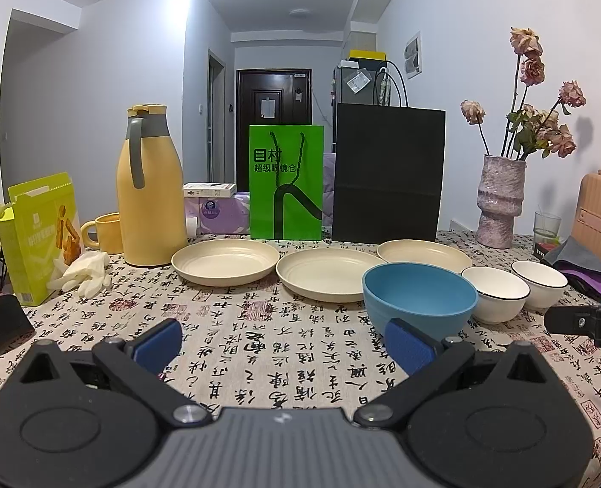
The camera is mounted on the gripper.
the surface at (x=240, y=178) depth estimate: 5.032 meters.
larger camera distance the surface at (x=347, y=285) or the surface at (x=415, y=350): The surface at (x=347, y=285).
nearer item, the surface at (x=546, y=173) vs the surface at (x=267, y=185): The surface at (x=267, y=185).
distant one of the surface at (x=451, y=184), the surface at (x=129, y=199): The surface at (x=451, y=184).
